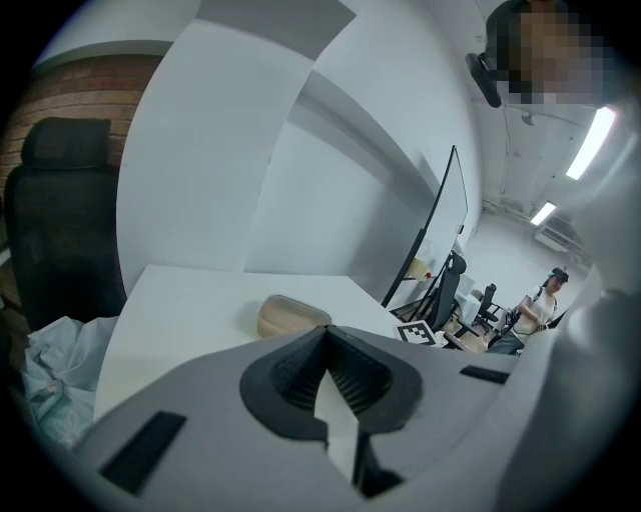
<question>Please tell me the depth of the spot at x=376, y=211 as seen from the camera. Answer in m.</question>
<answer>0.947 metres</answer>
<question>Say how far the spot at x=190, y=334 is from the spot at x=286, y=273. Answer in m.</question>
<answer>0.592 metres</answer>
<question>How far back from the lens is the spot at x=426, y=185? Answer in m.</question>
<answer>0.895 metres</answer>
<question>whats closer to the camera the spot at x=190, y=334 or the spot at x=286, y=273</question>
<answer>the spot at x=190, y=334</answer>
<question>How far does the spot at x=319, y=322 sit from the spot at x=388, y=192? Answer in m.</question>
<answer>0.932 metres</answer>
